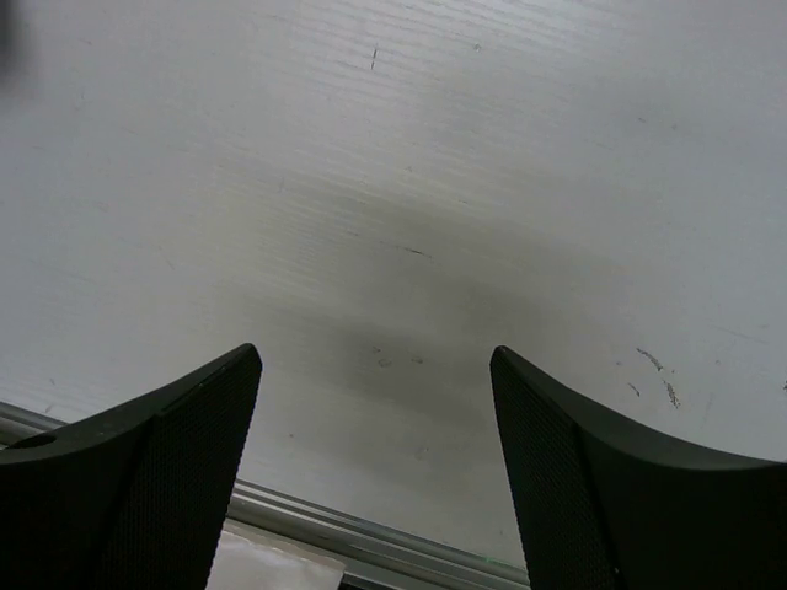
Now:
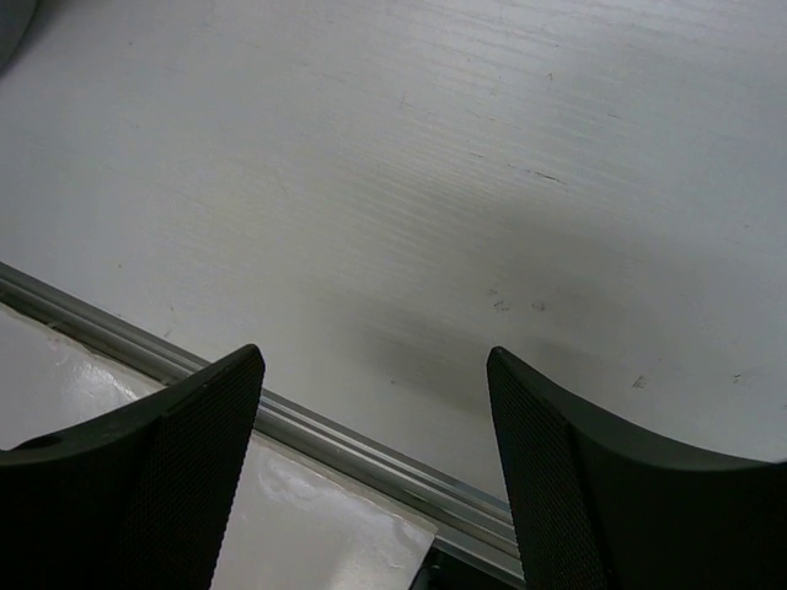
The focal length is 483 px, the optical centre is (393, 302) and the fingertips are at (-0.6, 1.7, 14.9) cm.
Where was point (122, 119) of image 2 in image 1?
out of view
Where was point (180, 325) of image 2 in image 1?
[62, 397]
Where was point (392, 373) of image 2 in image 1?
[290, 426]
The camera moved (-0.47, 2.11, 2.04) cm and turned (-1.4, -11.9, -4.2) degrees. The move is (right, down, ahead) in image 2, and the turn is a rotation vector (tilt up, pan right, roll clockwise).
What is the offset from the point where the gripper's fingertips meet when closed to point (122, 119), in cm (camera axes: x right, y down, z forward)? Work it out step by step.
In image 1: out of view, so can't triangulate
Depth: about 23.1 cm
Right of the camera: about -13.2 cm
Down from the camera: about -8.9 cm
Offset = (right, down, depth) - fingertips = (-13.2, -8.9, 23.1) - (-0.6, 1.7, 14.9) = (-12.6, -10.6, 8.2) cm
If I closed now, would that point be between the fingertips? no
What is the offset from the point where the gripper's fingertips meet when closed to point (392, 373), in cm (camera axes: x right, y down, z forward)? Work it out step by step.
In image 1: (290, 426)
Lens distortion: small
Without the rotation = (290, 426) rotated by (1.4, 11.9, 4.2) degrees = (384, 407)
Disparity in y = 407 - 373 = 34 px
Pixels from centre = 407 - 302 = 105 px
Depth = (focal length * move down - pixels from centre * move ahead) / disparity = (483 * 2.11 - 105 * 2.04) / 34 = (1019.13 - 214.2) / 34 = 804.93 / 34 = 23.7 cm
Right of the camera = (x - centre x) * depth / focal length = (392 - 393) * 23.7 / 483 = 0.0 cm
Down from the camera = (y - centre y) * depth / focal length = (373 - 302) * 23.7 / 483 = 3.5 cm
Offset = (right, down, depth) - fingertips = (0.0, 3.5, 23.7) - (-0.6, 1.7, 14.9) = (0.6, 1.8, 8.8) cm
If I closed now, would that point be between the fingertips? no
